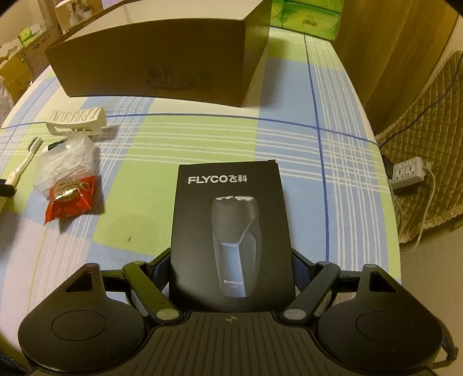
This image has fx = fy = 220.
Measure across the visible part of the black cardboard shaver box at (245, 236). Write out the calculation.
Actual span ≈ 6.8 cm
Opposite edges: (172, 236), (289, 236)
Span in the image = 289 - 172 = 117 px
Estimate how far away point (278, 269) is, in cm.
11.1
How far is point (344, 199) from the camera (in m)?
0.20
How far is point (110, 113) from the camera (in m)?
0.26
